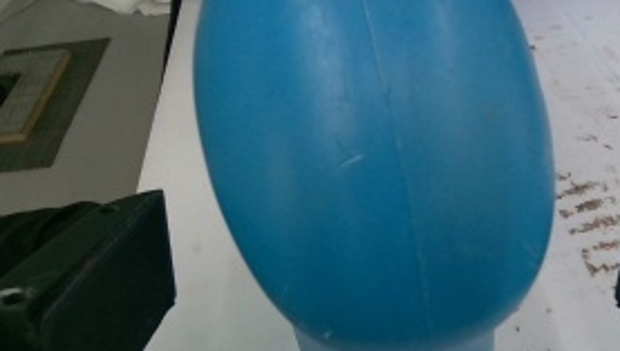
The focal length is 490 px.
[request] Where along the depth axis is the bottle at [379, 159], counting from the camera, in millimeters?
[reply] 60mm
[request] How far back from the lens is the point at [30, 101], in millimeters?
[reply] 1484mm
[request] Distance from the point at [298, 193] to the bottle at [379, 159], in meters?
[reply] 0.011m
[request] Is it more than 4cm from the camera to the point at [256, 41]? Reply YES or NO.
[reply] YES
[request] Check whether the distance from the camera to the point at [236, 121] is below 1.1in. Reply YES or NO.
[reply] NO
